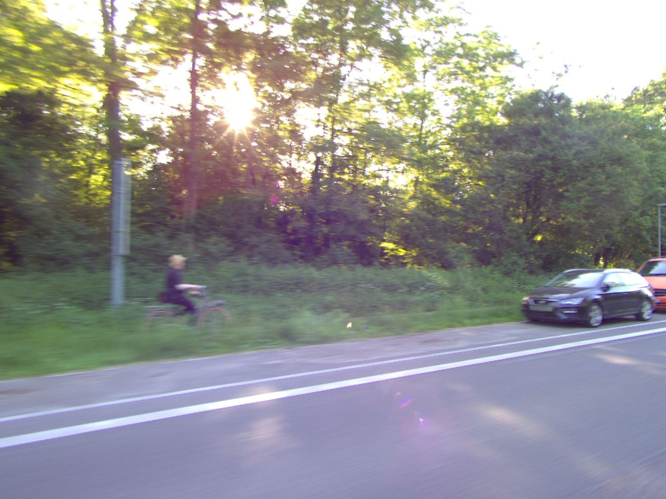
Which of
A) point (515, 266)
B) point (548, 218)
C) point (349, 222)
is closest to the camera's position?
point (349, 222)

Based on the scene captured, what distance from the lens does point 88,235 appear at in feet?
52.2

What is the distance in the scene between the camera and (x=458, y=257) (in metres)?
20.5

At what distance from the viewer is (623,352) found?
7.12 metres

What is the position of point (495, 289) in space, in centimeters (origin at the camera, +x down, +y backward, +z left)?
(168, -1860, -716)

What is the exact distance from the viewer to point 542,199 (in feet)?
77.1

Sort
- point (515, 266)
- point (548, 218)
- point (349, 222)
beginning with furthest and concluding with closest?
1. point (548, 218)
2. point (515, 266)
3. point (349, 222)

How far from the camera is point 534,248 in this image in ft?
72.7

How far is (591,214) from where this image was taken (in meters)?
21.1

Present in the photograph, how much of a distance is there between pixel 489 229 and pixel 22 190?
2237 cm

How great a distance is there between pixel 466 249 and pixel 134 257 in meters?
15.6

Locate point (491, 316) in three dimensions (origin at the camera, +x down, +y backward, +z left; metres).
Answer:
(1.79, -11.78, -4.42)

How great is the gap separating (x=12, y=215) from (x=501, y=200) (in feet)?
71.6

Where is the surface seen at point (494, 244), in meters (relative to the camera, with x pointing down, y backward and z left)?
(-0.27, -20.99, -8.04)

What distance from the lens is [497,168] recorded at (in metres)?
20.4

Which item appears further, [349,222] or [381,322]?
[349,222]

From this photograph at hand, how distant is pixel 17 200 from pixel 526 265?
80.2 ft

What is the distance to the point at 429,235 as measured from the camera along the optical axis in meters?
21.3

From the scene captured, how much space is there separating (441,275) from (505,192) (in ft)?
20.3

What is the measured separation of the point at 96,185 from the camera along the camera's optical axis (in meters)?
27.9

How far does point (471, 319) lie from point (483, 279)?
828cm

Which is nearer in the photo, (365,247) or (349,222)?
(349,222)
